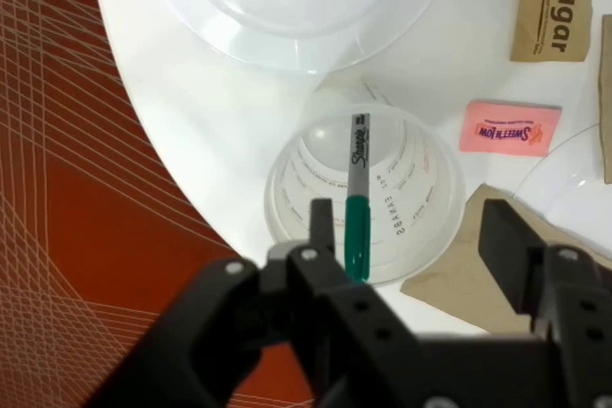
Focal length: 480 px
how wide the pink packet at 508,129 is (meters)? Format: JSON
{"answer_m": 0.034}
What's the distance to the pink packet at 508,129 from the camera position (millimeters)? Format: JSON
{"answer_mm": 322}
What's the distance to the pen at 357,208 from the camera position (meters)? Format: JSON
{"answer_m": 0.246}
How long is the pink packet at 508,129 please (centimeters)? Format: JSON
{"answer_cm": 6.2}
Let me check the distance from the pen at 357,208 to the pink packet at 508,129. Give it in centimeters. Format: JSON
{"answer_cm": 14.0}
